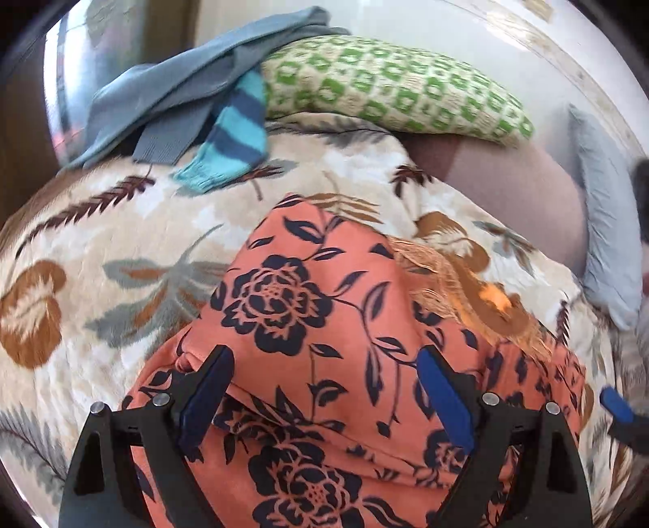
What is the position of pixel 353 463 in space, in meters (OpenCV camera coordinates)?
(0.018, 0.110, 0.119)

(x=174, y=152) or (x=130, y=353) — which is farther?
(x=174, y=152)

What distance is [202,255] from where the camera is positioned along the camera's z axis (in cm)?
19.6

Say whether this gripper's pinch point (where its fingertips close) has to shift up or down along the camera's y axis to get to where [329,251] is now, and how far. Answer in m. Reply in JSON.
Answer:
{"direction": "up", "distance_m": 0.058}

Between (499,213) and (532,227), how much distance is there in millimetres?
100

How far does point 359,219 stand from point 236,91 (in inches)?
10.77

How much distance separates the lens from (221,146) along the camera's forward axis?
28.7 cm

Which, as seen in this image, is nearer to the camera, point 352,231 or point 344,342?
point 344,342

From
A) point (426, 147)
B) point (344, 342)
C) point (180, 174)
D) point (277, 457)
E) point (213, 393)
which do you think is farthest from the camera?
point (426, 147)

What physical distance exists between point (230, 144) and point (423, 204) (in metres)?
0.294

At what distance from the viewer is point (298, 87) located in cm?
30.5

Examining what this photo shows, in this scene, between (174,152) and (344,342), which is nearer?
(344,342)

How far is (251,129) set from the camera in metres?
0.303

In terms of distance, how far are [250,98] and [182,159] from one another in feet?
0.448

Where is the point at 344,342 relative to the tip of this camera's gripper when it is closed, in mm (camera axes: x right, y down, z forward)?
(14, 6, 27)

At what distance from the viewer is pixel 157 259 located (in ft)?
0.600

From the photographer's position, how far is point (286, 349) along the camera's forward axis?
147 mm

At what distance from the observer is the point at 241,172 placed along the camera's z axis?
27.7cm

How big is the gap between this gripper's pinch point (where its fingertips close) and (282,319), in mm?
38

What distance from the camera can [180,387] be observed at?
7.4cm

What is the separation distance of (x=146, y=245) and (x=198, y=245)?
0.185 feet

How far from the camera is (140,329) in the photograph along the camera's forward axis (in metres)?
0.143

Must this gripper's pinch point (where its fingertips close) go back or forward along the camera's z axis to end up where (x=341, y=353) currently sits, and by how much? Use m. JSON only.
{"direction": "forward", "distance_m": 0.023}

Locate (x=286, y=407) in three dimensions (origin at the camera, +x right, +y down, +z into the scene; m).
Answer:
(-0.021, 0.071, 0.125)

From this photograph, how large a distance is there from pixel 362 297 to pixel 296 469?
12.4 centimetres

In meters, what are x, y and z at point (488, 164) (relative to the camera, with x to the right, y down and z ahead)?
(0.331, -0.231, 0.380)

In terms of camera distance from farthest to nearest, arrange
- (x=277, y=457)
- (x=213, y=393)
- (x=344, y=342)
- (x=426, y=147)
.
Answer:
(x=426, y=147)
(x=344, y=342)
(x=277, y=457)
(x=213, y=393)
